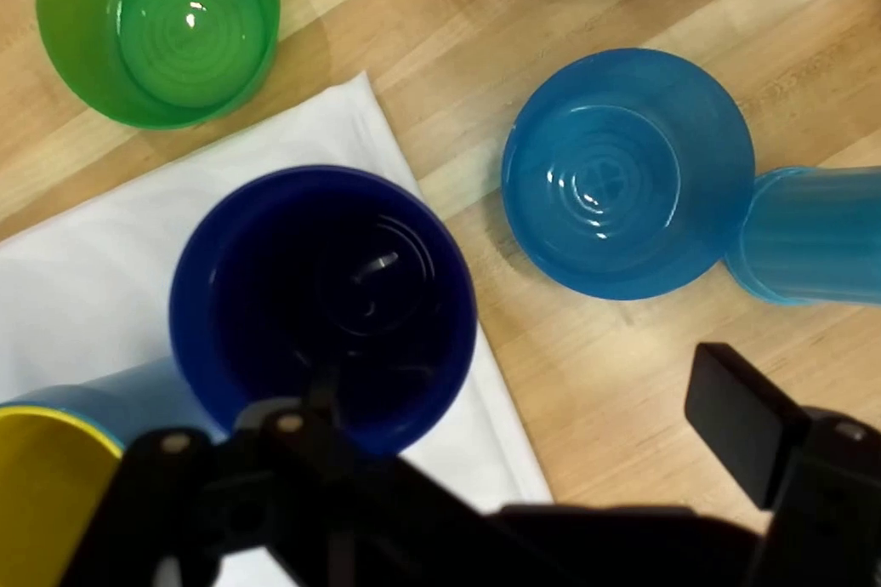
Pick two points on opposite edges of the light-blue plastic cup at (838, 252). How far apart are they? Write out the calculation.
Actual size ≈ 5.9 cm
Edge pixels: (838, 168), (838, 301)
Size in the image = 301 - 168 = 133 px
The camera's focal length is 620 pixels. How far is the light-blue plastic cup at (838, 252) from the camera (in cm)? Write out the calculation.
Distance from the camera = focal length * actual size / size in the image = 620 * 5.9 / 133 = 27.5 cm
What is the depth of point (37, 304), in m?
0.361
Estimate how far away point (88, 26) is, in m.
0.326
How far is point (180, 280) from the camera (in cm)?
17.8
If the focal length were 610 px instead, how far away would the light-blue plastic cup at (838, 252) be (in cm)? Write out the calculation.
Distance from the camera = focal length * actual size / size in the image = 610 * 5.9 / 133 = 27.1 cm
